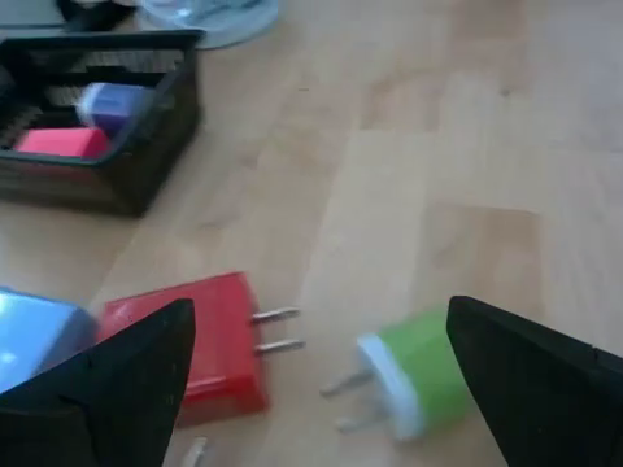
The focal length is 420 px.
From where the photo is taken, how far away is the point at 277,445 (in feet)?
0.46

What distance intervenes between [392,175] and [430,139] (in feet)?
0.11

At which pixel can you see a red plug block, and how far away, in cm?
(226, 340), 13.8 cm

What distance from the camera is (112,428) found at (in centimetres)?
6.3

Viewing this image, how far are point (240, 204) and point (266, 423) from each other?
11.0 centimetres

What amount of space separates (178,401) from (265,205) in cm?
13.2

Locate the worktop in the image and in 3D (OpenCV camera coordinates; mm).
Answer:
[486,169], at (85, -31, 212)

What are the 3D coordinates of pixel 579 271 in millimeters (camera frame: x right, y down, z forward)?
(104, 15, 170)

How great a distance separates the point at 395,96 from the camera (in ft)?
0.85

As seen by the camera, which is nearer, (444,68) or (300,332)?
(300,332)

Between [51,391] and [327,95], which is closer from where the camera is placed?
[51,391]

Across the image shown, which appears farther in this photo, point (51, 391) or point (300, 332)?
point (300, 332)

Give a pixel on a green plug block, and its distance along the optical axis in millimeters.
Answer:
[421,376], 131 millimeters

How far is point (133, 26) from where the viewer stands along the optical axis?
0.37 metres

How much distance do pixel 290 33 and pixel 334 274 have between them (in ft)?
0.76

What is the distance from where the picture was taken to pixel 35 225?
0.22 m

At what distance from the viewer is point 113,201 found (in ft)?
0.67

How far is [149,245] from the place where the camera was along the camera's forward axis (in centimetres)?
20.5

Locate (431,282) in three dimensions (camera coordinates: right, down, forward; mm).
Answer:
(48, 20, 174)

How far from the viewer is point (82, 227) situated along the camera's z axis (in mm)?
219
